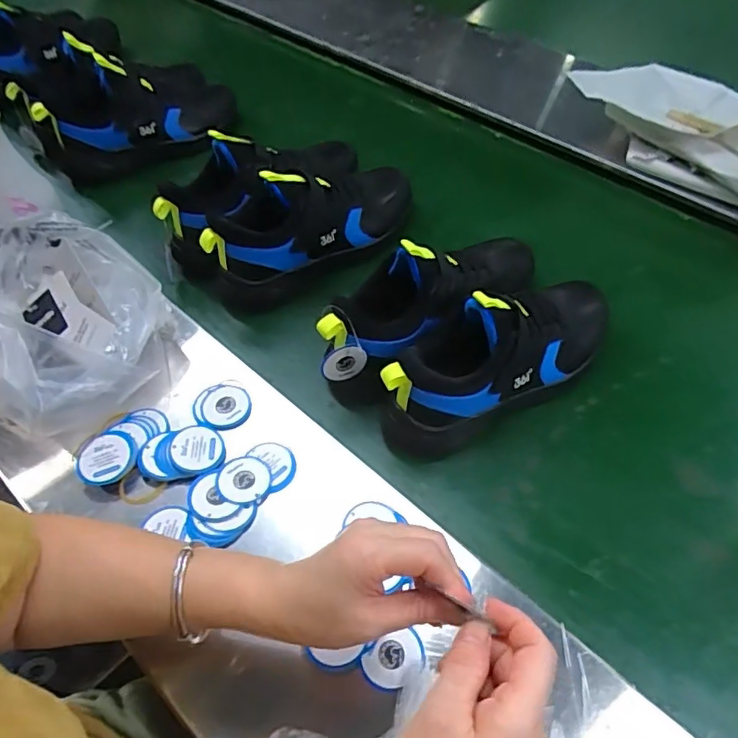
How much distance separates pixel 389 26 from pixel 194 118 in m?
0.398

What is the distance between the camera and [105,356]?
511 mm

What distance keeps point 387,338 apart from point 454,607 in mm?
276

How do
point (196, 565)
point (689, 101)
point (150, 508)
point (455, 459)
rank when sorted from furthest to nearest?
1. point (689, 101)
2. point (455, 459)
3. point (150, 508)
4. point (196, 565)

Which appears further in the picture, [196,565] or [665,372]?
[665,372]

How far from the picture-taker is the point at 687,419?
573 millimetres

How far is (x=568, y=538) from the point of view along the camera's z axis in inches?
19.59

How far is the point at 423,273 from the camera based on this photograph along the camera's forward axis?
0.530 metres

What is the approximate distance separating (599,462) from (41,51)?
0.980 m

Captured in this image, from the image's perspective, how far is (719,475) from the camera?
1.760 feet

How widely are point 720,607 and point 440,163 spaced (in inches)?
29.01

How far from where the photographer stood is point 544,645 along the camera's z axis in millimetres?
280

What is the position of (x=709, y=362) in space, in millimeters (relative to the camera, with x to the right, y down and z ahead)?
(377, -7, 616)

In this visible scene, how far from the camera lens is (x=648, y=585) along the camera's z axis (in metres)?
0.473

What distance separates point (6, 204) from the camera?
612mm

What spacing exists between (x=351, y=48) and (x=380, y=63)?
0.072 meters

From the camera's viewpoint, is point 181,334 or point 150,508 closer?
point 150,508

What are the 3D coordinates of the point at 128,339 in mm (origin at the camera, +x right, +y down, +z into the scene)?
(-228, -28, 527)

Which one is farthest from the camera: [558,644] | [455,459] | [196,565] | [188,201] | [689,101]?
[689,101]

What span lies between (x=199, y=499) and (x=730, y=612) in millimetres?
452

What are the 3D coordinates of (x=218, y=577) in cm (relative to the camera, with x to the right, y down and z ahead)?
(-9.4, 13.0, 34.8)

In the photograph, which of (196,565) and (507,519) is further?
(507,519)

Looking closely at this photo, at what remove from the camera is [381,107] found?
0.923 meters
